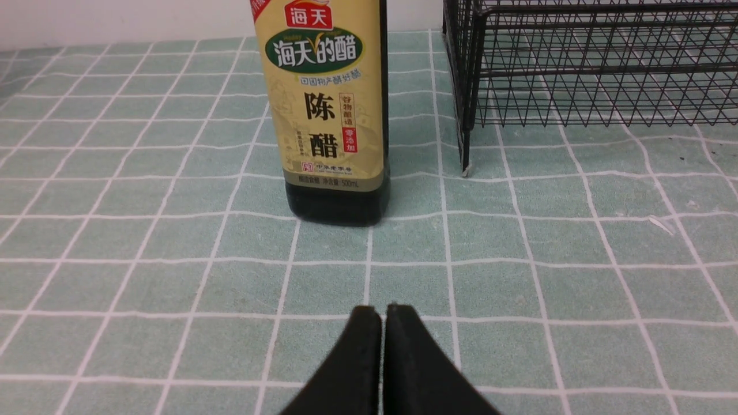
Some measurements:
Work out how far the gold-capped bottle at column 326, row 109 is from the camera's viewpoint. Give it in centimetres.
27 centimetres from the camera.
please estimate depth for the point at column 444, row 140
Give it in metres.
The point at column 444, row 140 sits about 0.40 metres away.
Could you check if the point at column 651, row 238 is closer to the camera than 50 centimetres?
yes
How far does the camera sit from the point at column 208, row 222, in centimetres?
It's about 34 centimetres away.
